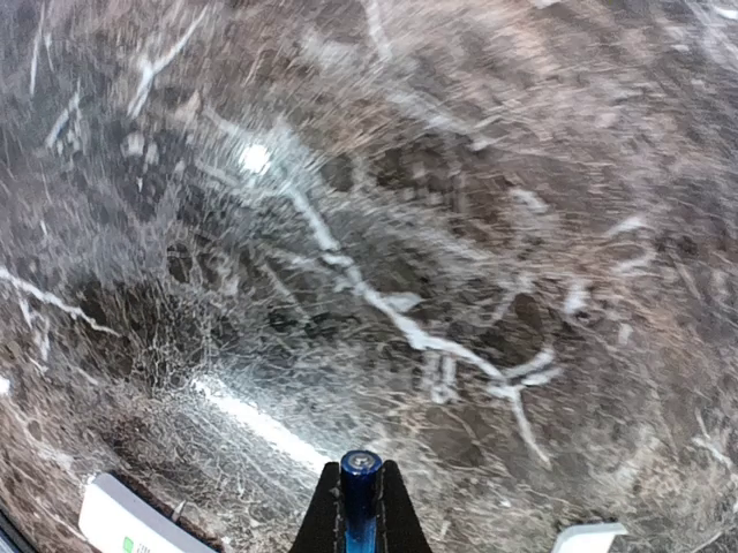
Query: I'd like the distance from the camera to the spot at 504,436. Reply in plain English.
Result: From the viewpoint of this photo, the spot at 504,436 is 156 mm away.
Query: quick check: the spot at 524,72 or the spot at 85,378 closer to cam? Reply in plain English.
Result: In this photo, of the spot at 524,72 and the spot at 85,378, the one closer to the camera is the spot at 524,72.
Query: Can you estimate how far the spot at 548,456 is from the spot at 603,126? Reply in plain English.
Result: Straight-line distance, the spot at 603,126 to the spot at 548,456: 153 mm.
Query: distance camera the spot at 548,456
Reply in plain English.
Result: From the lens, the spot at 548,456 is about 154 mm away.
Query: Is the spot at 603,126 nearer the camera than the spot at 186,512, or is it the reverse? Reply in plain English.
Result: Looking at the spot at 603,126 and the spot at 186,512, the camera sits closer to the spot at 603,126.
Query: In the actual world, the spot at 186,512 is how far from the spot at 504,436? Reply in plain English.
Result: The 3D distance between the spot at 186,512 and the spot at 504,436 comes to 171 mm.
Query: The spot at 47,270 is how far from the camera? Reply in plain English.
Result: The spot at 47,270 sits 184 mm from the camera.
